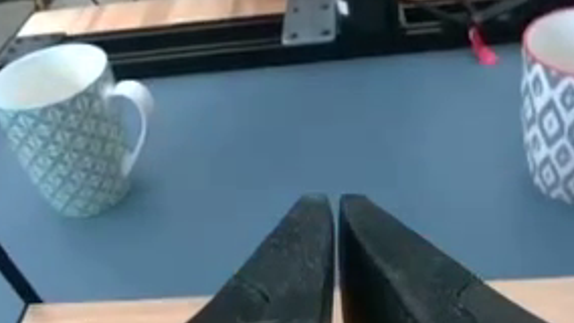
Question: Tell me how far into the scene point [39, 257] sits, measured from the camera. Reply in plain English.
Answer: 18.0 in, roughly.

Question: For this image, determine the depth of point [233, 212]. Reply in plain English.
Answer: 18.3 in or so.

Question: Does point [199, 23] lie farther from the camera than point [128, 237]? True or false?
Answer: True.

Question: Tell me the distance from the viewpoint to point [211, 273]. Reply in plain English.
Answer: Point [211, 273] sits about 16.7 in away.

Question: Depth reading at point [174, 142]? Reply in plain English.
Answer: Estimated at 21.2 in.

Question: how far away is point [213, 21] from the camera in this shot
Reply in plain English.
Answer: 26.1 in from the camera.

